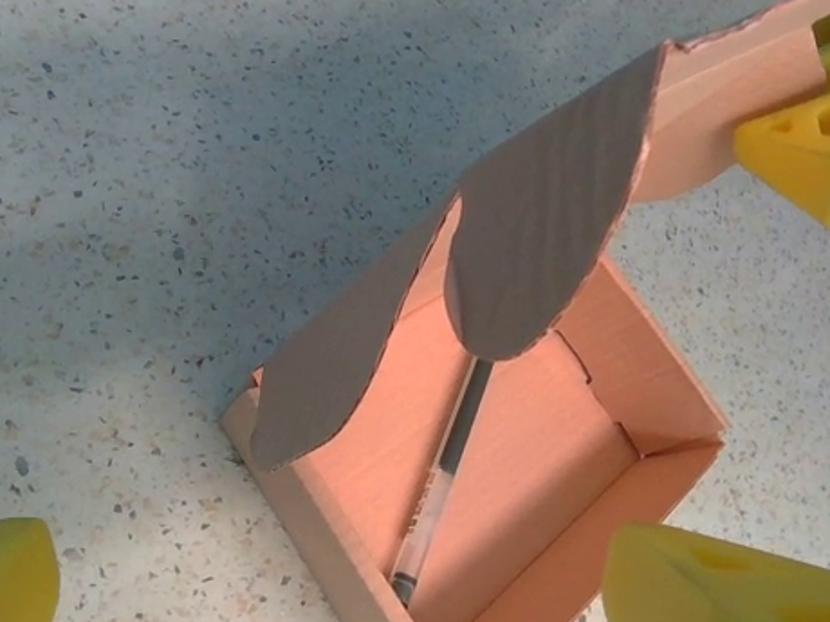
Q1. Which side, left or right, should the arm veer to avoid clipping the paper box at [598, 428]?
A1. left

Q2. Mirror this picture across its vertical midline: is the paper box at [598, 428] now left or right of centre?
A2. left

